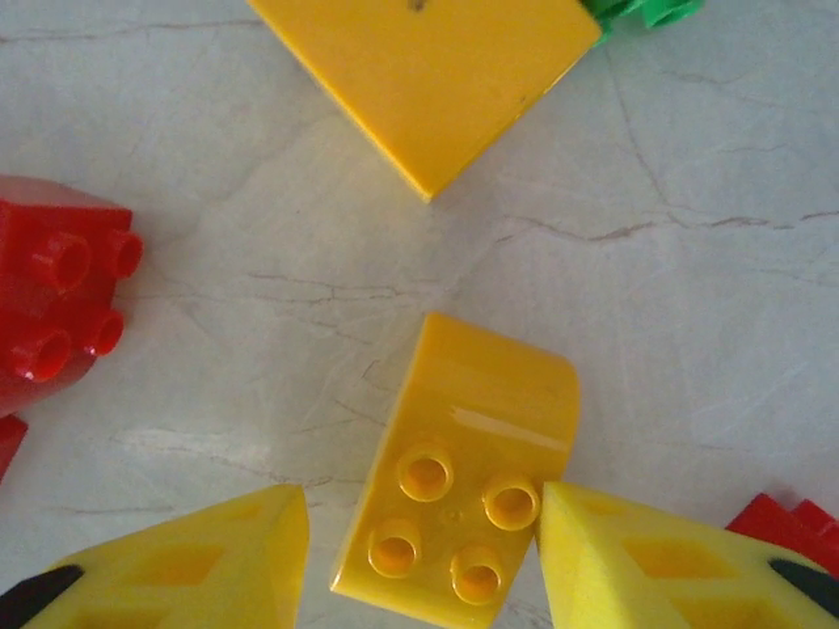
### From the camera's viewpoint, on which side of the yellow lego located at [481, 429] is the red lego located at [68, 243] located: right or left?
left

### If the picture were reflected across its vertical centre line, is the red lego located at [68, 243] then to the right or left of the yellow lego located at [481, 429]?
right

